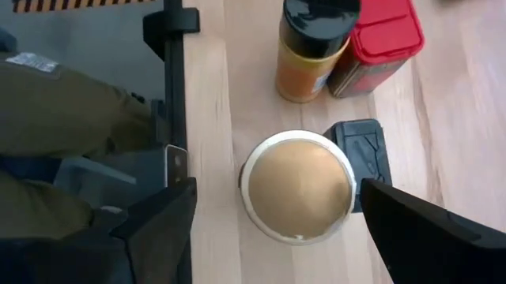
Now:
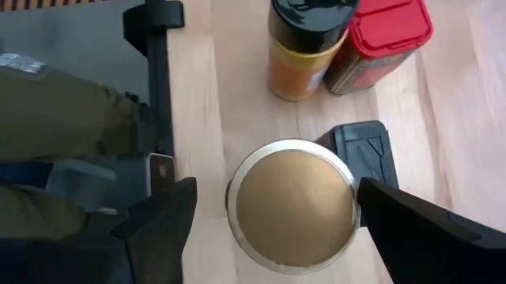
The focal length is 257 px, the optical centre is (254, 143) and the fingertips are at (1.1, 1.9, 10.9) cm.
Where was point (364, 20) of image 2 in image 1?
[364, 30]
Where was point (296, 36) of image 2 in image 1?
[303, 42]
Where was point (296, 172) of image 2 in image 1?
[300, 160]
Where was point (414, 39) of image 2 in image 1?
[408, 48]
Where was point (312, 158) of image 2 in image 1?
[315, 147]
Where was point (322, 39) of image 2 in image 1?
[327, 45]
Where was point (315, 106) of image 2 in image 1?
[318, 108]
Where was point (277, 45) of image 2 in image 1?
[287, 50]
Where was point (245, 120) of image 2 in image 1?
[253, 118]
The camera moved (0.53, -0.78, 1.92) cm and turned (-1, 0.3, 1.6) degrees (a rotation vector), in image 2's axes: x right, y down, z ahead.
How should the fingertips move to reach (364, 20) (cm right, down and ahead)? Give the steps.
In image 1: (364, 30)
Lens distortion: small
Corrected for the turn = (364, 30) rotated by (1, -0.3, -1.6) degrees = (360, 22)
Parallax in x = 360 - 364 = -4 px, too small to triangulate
Depth by eye ≈ 15.1 cm
Right of the camera = (x - centre x) · depth / focal length = (364 - 254) · 15.1 / 257 = 6.5 cm
Down from the camera = (y - centre y) · depth / focal length = (20 - 143) · 15.1 / 257 = -7.2 cm
Offset = (right, down, depth) - fingertips = (6.5, -7.2, 15.1) - (1.1, 1.9, 10.9) = (5.4, -9.1, 4.2) cm
Is that point where the fingertips would close? no
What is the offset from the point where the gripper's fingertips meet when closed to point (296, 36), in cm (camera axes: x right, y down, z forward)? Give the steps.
In image 1: (303, 42)
Lens distortion: small
Corrected for the turn = (303, 42) rotated by (1, -0.3, -1.6) degrees = (299, 36)
Parallax in x = 299 - 296 = 3 px, too small to triangulate
Depth by eye ≈ 12.9 cm
Right of the camera = (x - centre x) · depth / focal length = (296 - 254) · 12.9 / 257 = 2.1 cm
Down from the camera = (y - centre y) · depth / focal length = (36 - 143) · 12.9 / 257 = -5.4 cm
Offset = (right, down, depth) - fingertips = (2.1, -5.4, 12.9) - (1.1, 1.9, 10.9) = (1.0, -7.3, 2.0) cm
Is that point where the fingertips would close? no
